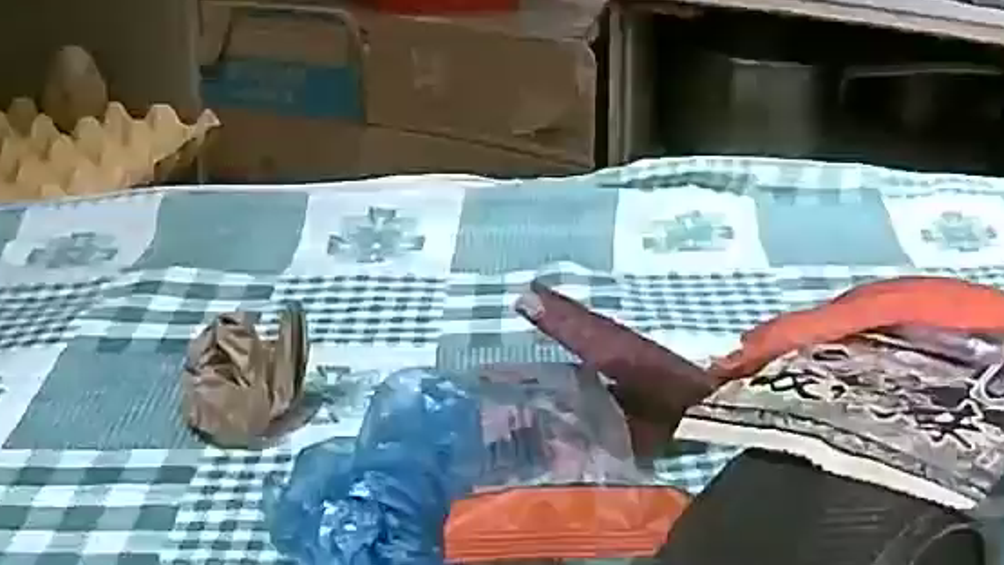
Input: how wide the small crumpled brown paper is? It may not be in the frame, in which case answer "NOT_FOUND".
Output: 1.8 inches
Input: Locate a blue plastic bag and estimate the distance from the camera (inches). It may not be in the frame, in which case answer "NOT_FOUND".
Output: (369, 497), 12.1 inches
